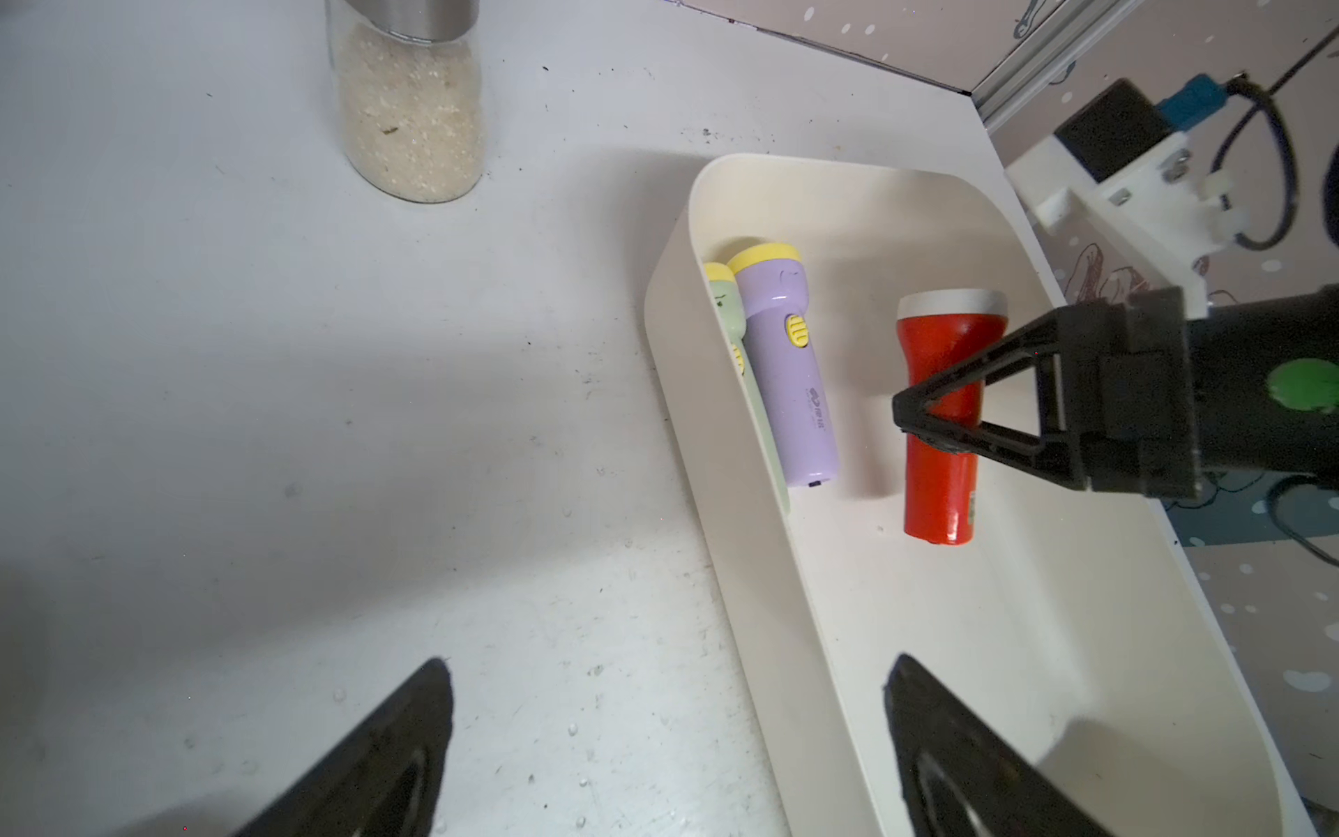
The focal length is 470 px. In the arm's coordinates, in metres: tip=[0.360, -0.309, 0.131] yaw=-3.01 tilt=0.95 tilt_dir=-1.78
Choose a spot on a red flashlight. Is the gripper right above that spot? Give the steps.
Red flashlight: at (950, 323)
Going straight down, the gripper lands at: (548, 649)
Error right in the picture ≈ 0.162 m
Error up in the picture ≈ 0.133 m
Picture right, in the arm's axes = (cos(yaw), sin(yaw)) = (cos(-3.01), sin(-3.01)) = (-0.991, -0.131)
Picture up, in the arm's axes = (-sin(yaw), cos(yaw)) = (0.131, -0.991)
Move = error right · picture right + error up · picture up = 0.162 · (-0.991, -0.131) + 0.133 · (0.131, -0.991) = (-0.143, -0.153) m
New position = tip + move = (0.360, -0.309) + (-0.143, -0.153) = (0.217, -0.462) m
Length of the move = √((-0.143)² + (-0.153)²) = 0.209 m
Lined up (within 0.02 m)? 0.209 ≥ 0.02, so no
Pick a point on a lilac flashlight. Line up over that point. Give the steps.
Lilac flashlight: at (769, 271)
Going straight down, the gripper lands at: (548, 649)
Error right in the picture ≈ 0.089 m
Error up in the picture ≈ 0.168 m
Picture right, in the arm's axes = (cos(yaw), sin(yaw)) = (cos(-3.01), sin(-3.01)) = (-0.991, -0.131)
Picture up, in the arm's axes = (-sin(yaw), cos(yaw)) = (0.131, -0.991)
Move = error right · picture right + error up · picture up = 0.089 · (-0.991, -0.131) + 0.168 · (0.131, -0.991) = (-0.066, -0.178) m
New position = tip + move = (0.360, -0.309) + (-0.066, -0.178) = (0.294, -0.487) m
Length of the move = √((-0.066)² + (-0.178)²) = 0.190 m
Already lined up (within 0.02 m)? 0.190 ≥ 0.02, so no
